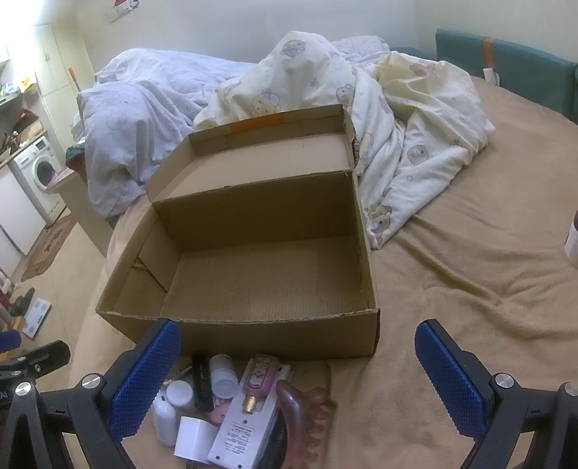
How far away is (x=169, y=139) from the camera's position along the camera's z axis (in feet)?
2.240

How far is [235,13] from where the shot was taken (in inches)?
49.99

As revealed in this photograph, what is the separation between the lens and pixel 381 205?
39.5cm

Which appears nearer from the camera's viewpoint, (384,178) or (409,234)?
(409,234)

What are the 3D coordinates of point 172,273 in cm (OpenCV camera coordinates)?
(-17.8, 5.8, 40.0)

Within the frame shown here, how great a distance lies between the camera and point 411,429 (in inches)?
7.27

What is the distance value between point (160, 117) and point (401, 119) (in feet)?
1.988

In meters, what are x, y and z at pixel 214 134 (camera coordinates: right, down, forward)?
(-0.138, -0.185, 0.485)

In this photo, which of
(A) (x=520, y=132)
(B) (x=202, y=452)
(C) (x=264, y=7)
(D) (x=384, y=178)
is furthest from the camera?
(C) (x=264, y=7)

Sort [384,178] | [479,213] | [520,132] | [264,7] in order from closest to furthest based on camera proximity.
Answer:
[479,213]
[384,178]
[520,132]
[264,7]

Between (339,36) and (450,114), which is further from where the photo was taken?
(339,36)

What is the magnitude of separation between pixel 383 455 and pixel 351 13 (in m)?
1.954

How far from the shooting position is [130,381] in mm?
67

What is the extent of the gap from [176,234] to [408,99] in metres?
0.499

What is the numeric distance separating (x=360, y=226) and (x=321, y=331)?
0.354 feet

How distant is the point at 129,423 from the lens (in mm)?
60

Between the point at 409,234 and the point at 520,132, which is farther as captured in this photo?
the point at 520,132

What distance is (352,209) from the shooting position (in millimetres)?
350

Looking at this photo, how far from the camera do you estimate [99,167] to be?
519 millimetres

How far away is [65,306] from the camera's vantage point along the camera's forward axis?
1134 millimetres

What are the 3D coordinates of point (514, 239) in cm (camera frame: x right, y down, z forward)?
(30.5, 0.4, 29.2)

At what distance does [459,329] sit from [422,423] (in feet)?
0.353

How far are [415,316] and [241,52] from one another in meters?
1.704
